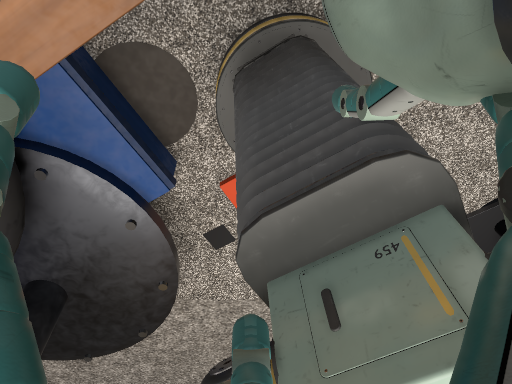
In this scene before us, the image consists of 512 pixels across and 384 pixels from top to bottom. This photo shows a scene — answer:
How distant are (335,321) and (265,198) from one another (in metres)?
0.19

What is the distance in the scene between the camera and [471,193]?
180.6 centimetres

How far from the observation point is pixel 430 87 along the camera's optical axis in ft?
0.31

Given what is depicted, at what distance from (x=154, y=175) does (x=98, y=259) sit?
0.43 metres

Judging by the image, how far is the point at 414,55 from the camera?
3.51 inches

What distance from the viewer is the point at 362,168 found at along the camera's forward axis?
444mm

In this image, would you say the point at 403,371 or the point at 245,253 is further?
the point at 245,253

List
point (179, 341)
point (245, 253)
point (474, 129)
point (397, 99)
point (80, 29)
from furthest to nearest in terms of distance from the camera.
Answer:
point (179, 341), point (474, 129), point (80, 29), point (245, 253), point (397, 99)

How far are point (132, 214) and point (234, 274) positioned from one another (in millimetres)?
827

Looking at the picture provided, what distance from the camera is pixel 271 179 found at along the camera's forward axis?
0.56 metres

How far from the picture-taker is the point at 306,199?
46.3 cm

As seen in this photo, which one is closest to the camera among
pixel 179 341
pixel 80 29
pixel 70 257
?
pixel 80 29

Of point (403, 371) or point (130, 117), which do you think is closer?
point (403, 371)

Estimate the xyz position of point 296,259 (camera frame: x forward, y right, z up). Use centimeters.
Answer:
(52.0, 5.9, -9.8)

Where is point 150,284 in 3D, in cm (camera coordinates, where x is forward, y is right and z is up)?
(155.7, -45.6, -40.0)

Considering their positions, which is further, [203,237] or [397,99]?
[203,237]

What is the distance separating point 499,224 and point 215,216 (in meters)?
1.47

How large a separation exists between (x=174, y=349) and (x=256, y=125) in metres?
2.07

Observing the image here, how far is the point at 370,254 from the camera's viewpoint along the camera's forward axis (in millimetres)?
479

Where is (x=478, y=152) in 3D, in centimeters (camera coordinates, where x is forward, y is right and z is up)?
(167.8, 103.7, 18.4)

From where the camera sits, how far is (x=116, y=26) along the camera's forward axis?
1.30 m

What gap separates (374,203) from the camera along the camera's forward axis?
47.3cm

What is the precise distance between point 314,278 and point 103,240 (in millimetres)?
1137
